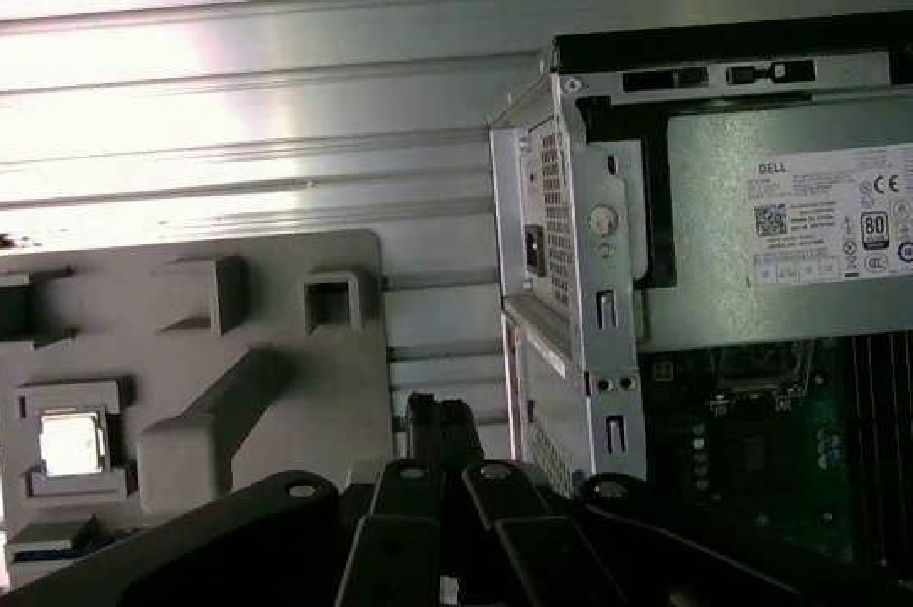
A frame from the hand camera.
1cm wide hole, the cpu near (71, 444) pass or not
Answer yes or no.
no

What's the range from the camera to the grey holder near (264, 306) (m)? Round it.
Its depth is about 0.37m.

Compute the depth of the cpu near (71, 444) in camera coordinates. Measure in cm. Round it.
The cpu near (71, 444) sits about 35cm away.

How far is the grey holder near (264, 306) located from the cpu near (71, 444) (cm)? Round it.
The distance is about 12cm.

